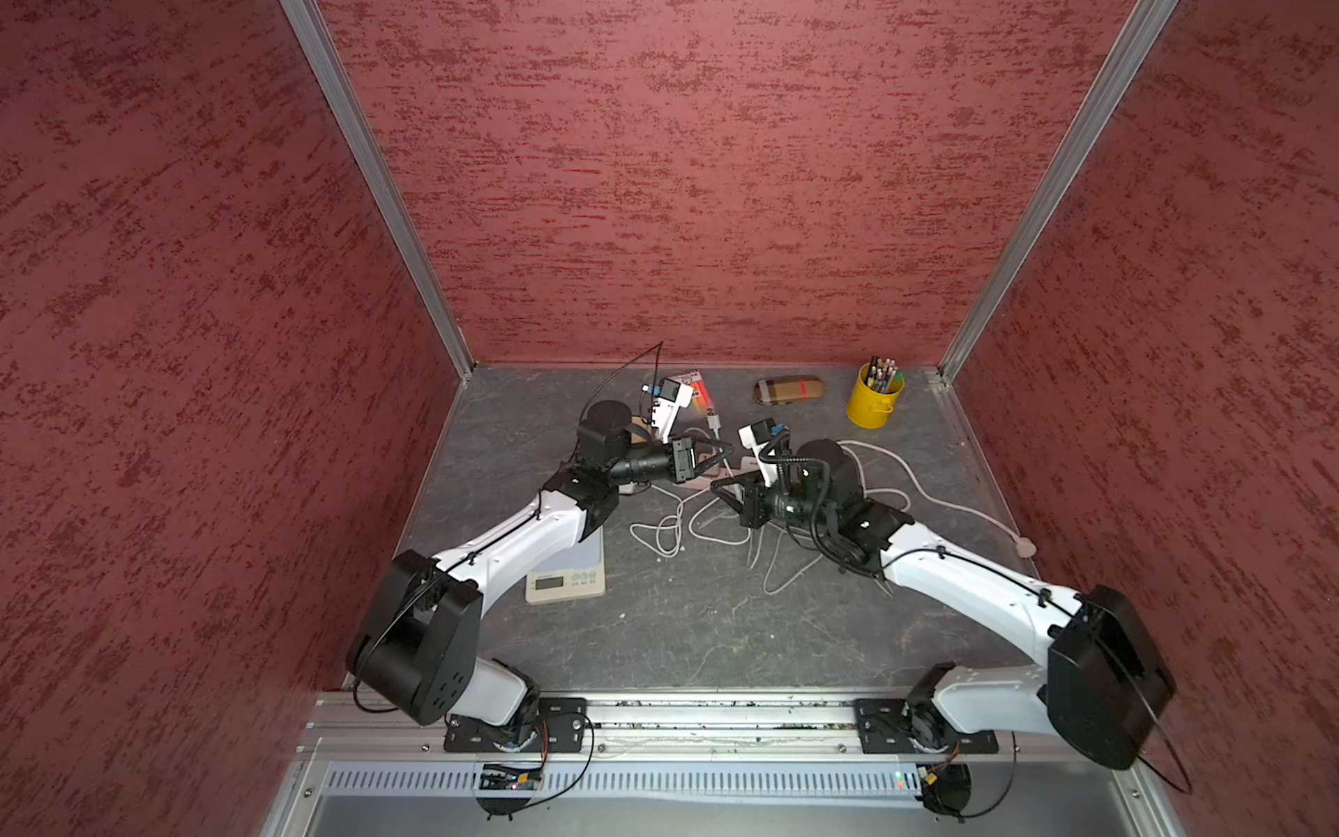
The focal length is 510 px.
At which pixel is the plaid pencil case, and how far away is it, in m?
(779, 390), 1.148 m
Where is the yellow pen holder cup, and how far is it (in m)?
(879, 381), 0.999 m
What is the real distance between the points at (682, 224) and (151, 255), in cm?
73.8
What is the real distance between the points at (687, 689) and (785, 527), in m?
0.32
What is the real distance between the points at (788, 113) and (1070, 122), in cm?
47.4
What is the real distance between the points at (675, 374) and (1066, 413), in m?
0.77
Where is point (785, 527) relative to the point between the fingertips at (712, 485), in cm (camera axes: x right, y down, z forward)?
10.1, 5.1, -6.1
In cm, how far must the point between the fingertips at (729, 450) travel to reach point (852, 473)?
19.6
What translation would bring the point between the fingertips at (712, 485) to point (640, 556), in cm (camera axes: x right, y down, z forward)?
-12.4, 15.1, 14.5
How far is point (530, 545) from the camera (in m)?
0.53
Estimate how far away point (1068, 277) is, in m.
0.89
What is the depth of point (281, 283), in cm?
69.8
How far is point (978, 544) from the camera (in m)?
0.94
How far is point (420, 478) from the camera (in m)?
1.08
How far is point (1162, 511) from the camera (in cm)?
71.2
